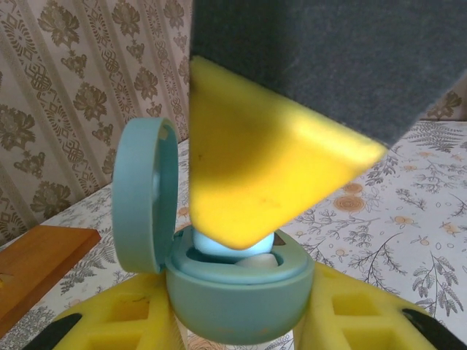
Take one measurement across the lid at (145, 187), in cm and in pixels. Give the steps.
Actual size ≈ 3.5 cm
Edge pixels: (145, 118), (145, 272)
Size in the image = 272 - 118 = 154 px
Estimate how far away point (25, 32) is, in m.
0.447
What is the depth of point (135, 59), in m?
0.612
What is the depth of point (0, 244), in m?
0.451
